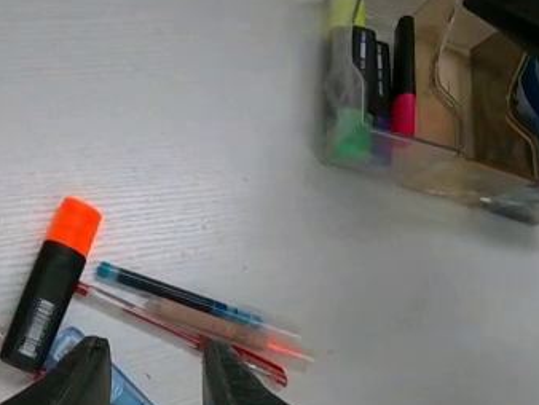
Width across the orange-capped marker, please. [centimetres] Digits only. -> 2.5
How long is the orange-capped marker (centimetres)? Digits only. -> 10.6
